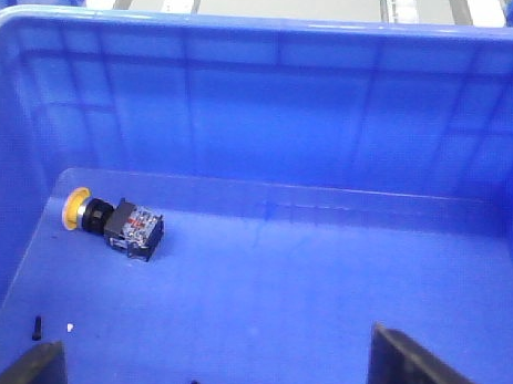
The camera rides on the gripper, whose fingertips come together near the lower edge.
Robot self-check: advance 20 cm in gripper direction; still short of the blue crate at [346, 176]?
Yes.

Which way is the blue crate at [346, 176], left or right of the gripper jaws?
Right.

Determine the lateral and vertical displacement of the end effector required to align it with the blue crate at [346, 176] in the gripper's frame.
11.8 cm to the right, then 5.6 cm down.

